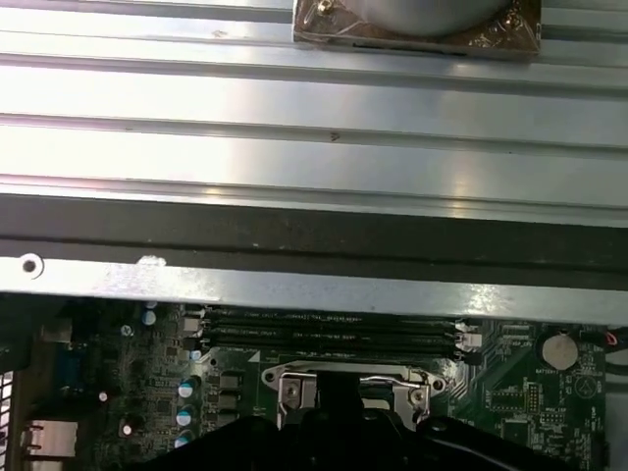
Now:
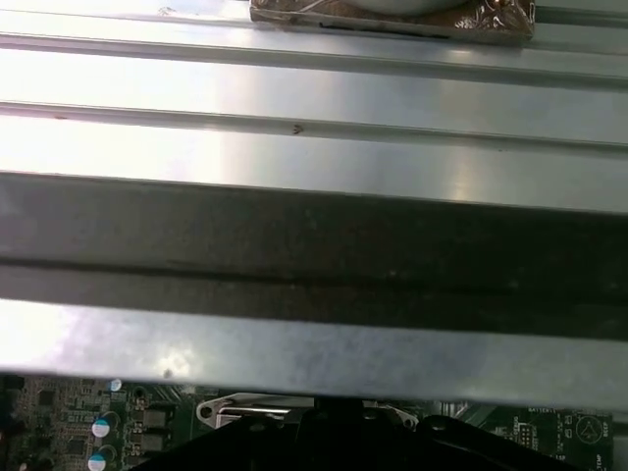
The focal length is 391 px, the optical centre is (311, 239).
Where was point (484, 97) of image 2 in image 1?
[496, 106]
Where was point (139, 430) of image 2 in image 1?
[215, 392]
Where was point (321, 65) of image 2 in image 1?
[355, 80]
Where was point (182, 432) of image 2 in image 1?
[249, 394]
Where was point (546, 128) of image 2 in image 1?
[550, 132]
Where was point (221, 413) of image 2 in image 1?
[283, 377]
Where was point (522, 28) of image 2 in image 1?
[529, 46]
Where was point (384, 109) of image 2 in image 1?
[410, 118]
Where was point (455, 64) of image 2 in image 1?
[471, 78]
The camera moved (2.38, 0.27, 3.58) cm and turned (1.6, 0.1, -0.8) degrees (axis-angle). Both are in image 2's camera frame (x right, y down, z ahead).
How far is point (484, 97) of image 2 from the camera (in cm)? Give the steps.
In image 1: (496, 106)
Lens distortion: small
With the camera's turn undone = (496, 106) rotated by (-1.6, -0.1, 0.8) degrees = (495, 121)
Disparity in y = 121 - 97 = 24 px
Pixels from centre = 121 - 239 = -118 px
Depth = (focal length * move down - pixels from centre * move ahead) / disparity = (391 * 0.27 - (-118) * 3.58) / 24 = (105.57 - (-422.44)) / 24 = 528.01 / 24 = 22.0 cm
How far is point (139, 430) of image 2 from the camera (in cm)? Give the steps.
In image 1: (215, 392)
Lens distortion: small
With the camera's turn undone = (215, 392) rotated by (-1.6, -0.1, 0.8) degrees = (211, 403)
Disparity in x = 211 - 139 = 72 px
Pixels from centre = 211 - 311 = -100 px
Depth = (focal length * move right - pixels from centre * move ahead) / disparity = (391 * 2.38 - (-100) * 3.58) / 72 = (930.58 - (-358)) / 72 = 1288.58 / 72 = 17.9 cm
